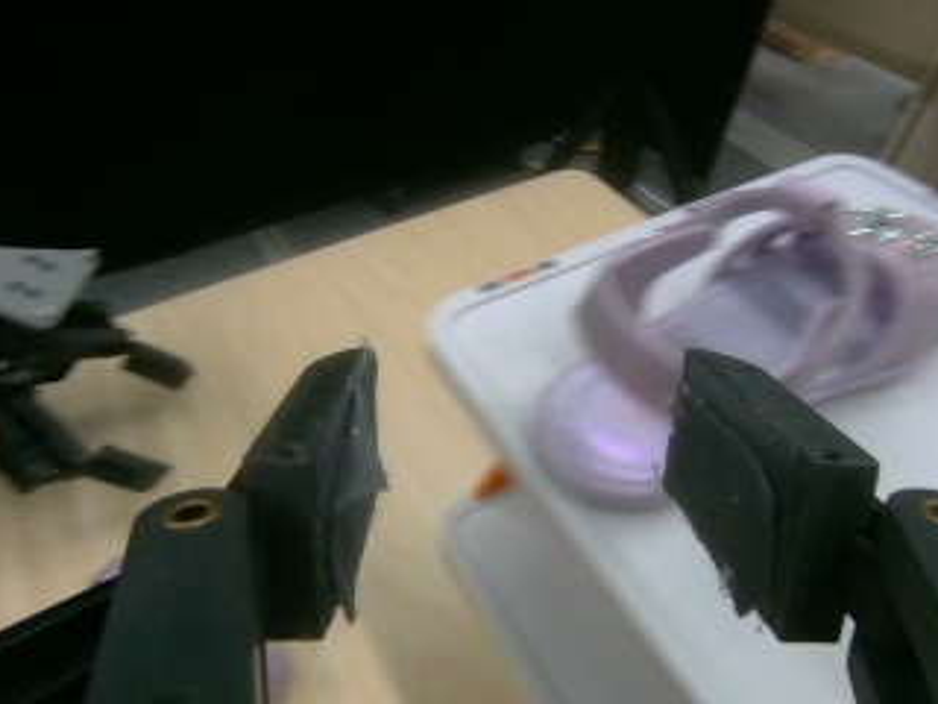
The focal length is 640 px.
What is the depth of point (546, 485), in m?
0.192
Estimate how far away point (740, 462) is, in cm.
8.0
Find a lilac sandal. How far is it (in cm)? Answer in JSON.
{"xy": [807, 268], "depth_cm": 24.2}
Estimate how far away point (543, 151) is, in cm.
175.8
